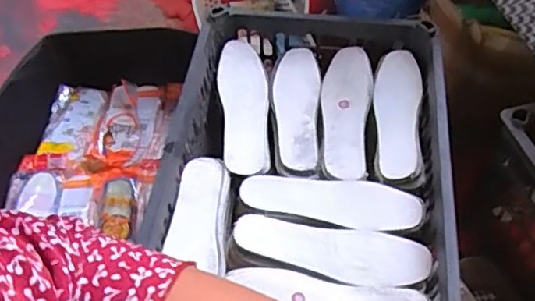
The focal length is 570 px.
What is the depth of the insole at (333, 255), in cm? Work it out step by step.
Opposite edges: (232, 238), (431, 266)
True size ≈ 23.5 cm
Size in the image = √((431 - 232)² + (266 - 238)²) = 201 px
Distance from the camera = focal length × true size / size in the image = 570 × 23.5 / 201 = 66.6 cm
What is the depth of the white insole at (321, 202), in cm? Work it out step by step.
Opposite edges: (240, 199), (424, 211)
True size ≈ 23.2 cm
Size in the image = √((424 - 240)² + (211 - 199)²) = 184 px
Distance from the camera = focal length × true size / size in the image = 570 × 23.2 / 184 = 71.9 cm
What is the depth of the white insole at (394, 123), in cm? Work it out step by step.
Opposite edges: (397, 49), (397, 180)
True size ≈ 17.9 cm
Size in the image = 180 - 49 = 131 px
Distance from the camera = focal length × true size / size in the image = 570 × 17.9 / 131 = 77.9 cm
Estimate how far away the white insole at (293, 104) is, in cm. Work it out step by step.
Opposite edges: (296, 48), (296, 176)
True size ≈ 18.1 cm
Size in the image = 176 - 48 = 128 px
Distance from the camera = focal length × true size / size in the image = 570 × 18.1 / 128 = 80.6 cm
